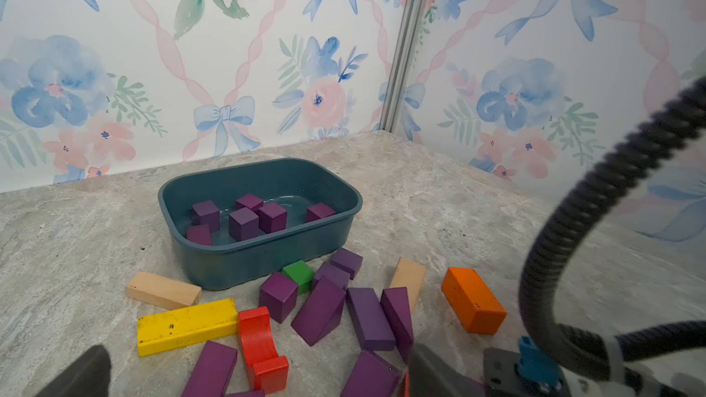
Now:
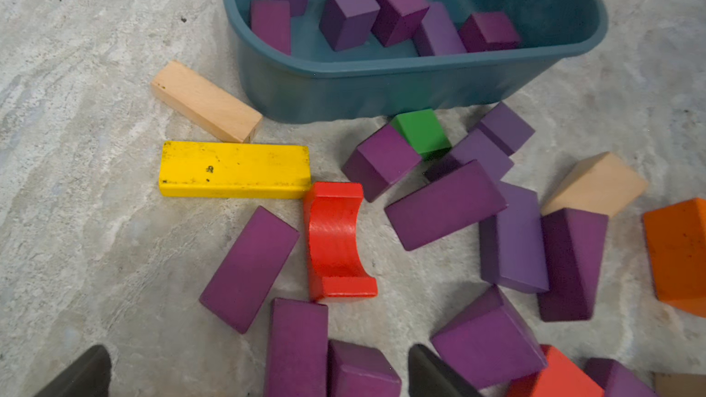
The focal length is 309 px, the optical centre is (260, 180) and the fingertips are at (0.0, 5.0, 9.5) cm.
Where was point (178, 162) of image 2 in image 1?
[149, 327]
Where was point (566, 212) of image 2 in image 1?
[385, 292]
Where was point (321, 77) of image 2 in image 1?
[229, 251]
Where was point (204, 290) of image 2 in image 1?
out of view
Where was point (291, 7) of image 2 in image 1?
[210, 227]
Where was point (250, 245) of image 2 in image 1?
[204, 367]
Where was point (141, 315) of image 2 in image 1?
out of view
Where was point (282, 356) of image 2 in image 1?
out of view
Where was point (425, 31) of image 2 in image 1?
[288, 222]
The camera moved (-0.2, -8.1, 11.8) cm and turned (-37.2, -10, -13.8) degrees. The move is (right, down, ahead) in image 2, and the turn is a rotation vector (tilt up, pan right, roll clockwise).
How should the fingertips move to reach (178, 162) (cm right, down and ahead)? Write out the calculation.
In image 1: (149, 327)
Lens distortion: small, but non-square pixels can throw off triangulation
Estimated depth ~ 18.1 cm
Right of the camera = (x - centre x) * depth / focal length = (178 - 260) * 18.1 / 309 = -4.8 cm
Down from the camera = (y - centre y) * depth / focal length = (162 - 180) * 18.1 / 309 = -1.1 cm
From the fingertips = (right, down, depth) - fingertips = (-4.8, -1.1, 18.1) - (0.0, 5.0, 9.5) = (-4.8, -6.1, 8.6) cm
Would the fingertips close on that exact spot? no
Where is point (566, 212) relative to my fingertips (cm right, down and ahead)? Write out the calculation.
In image 1: (385, 292)
Lens distortion: small
Corrected for the turn = (385, 292) rotated by (37.2, 10, 13.8) degrees = (439, 121)
Shift in x = 439 - 566 = -127 px
Pixels from centre = 439 - 260 = 179 px
Depth = (focal length * move right - pixels from centre * move ahead) / shift = (309 * (-0.2) - 179 * 11.8) / (-127) = (-61.8 - 2112.2) / (-127) = -2174 / (-127) = 17.1 cm
Right of the camera = (x - centre x) * depth / focal length = (566 - 260) * 17.1 / 309 = 16.9 cm
Down from the camera = (y - centre y) * depth / focal length = (212 - 180) * 17.1 / 309 = 1.8 cm
From the fingertips = (right, down, depth) - fingertips = (16.9, 1.8, 17.1) - (0.0, 5.0, 9.5) = (16.9, -3.2, 7.6) cm
Would the fingertips close on that exact spot? no
